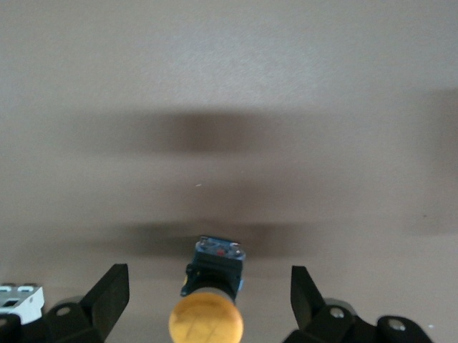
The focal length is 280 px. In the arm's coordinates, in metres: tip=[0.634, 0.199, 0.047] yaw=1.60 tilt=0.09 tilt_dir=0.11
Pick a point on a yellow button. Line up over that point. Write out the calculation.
Yellow button: at (207, 319)
Where the gripper would land: (212, 273)
Offset right in the image ~ -0.001 m
Offset up in the image ~ -0.011 m
Image right, in the arm's axes = (cos(yaw), sin(yaw)) = (cos(1.60), sin(1.60)) = (-0.029, 1.000)
Image up, in the arm's axes = (-sin(yaw), cos(yaw)) = (-1.000, -0.029)
Move = offset right * image right + offset up * image up = -0.001 * (-0.029, 1.000) + (-0.011) * (-1.000, -0.029) = (0.011, -0.001) m
Goal = tip + move = (0.634, 0.199) + (0.011, -0.001) = (0.645, 0.198) m
Length of the move = sqrt(0.011**2 + (-0.001)**2) = 0.011 m
Lined up before moving (within 0.02 m)? 0.011 < 0.02, so yes
